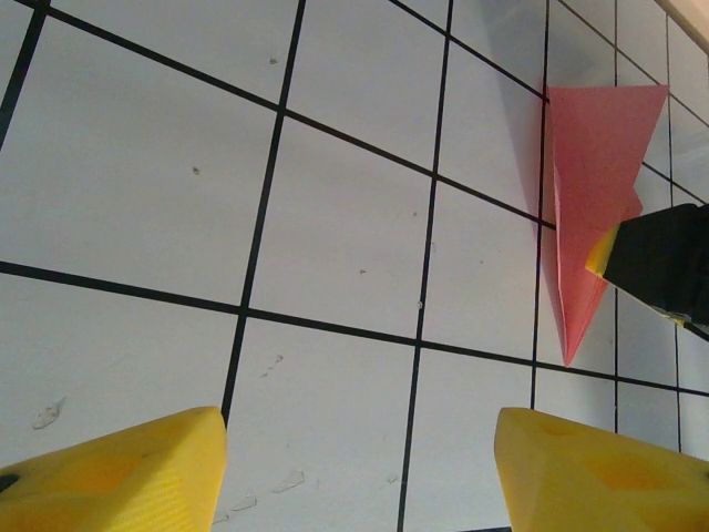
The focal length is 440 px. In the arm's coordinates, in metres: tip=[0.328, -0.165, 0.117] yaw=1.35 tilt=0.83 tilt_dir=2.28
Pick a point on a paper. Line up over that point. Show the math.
Paper: at (602, 124)
Going straight down, the gripper lands at: (216, 386)
Offset right in the picture ≈ 0.254 m
Offset up in the picture ≈ 0.173 m
Picture right, in the arm's axes = (cos(yaw), sin(yaw)) = (cos(1.35), sin(1.35)) = (0.219, 0.976)
Picture up, in the arm's axes = (-sin(yaw), cos(yaw)) = (-0.976, 0.219)
Move = offset right × picture right + offset up × picture up = 0.254 × (0.219, 0.976) + 0.173 × (-0.976, 0.219) = (-0.113, 0.286) m
Goal = tip + move = (0.328, -0.165) + (-0.113, 0.286) = (0.215, 0.121) m
Distance to move = √((-0.113)² + 0.286²) = 0.308 m
Lined up before moving (within 0.02 m)? 0.308 ≥ 0.02, so no
